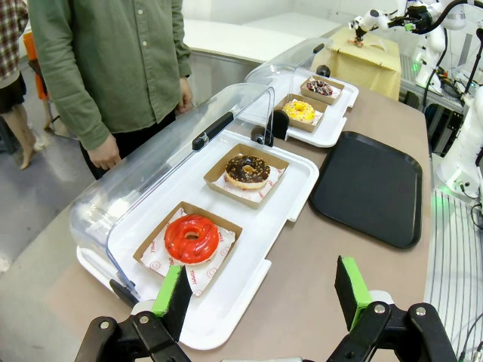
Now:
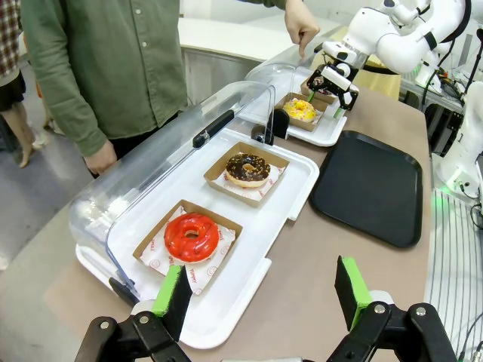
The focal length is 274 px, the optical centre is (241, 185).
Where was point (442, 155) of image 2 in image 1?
[442, 155]
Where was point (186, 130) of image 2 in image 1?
[185, 132]
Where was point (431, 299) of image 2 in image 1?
[431, 299]
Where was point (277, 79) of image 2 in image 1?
[276, 80]
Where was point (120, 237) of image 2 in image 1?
[121, 239]
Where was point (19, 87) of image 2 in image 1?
[20, 89]
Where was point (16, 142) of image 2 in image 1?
[16, 143]
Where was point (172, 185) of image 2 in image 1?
[172, 187]
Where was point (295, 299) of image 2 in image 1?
[295, 300]
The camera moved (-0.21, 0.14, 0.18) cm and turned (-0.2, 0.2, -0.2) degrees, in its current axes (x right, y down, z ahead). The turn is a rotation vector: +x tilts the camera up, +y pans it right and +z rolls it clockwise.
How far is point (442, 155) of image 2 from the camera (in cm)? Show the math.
Match in image 1: (442, 155)
Lens distortion: too large to triangulate
Depth ~ 170.1 cm
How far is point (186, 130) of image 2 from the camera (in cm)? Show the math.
Match in image 1: (185, 132)
Lens distortion: small
Corrected for the turn = (185, 132) rotated by (0.2, -0.2, 0.2) degrees = (184, 131)
Parallax in x = 184 - 186 = -2 px, too small to triangulate
Depth ~ 39.5 cm
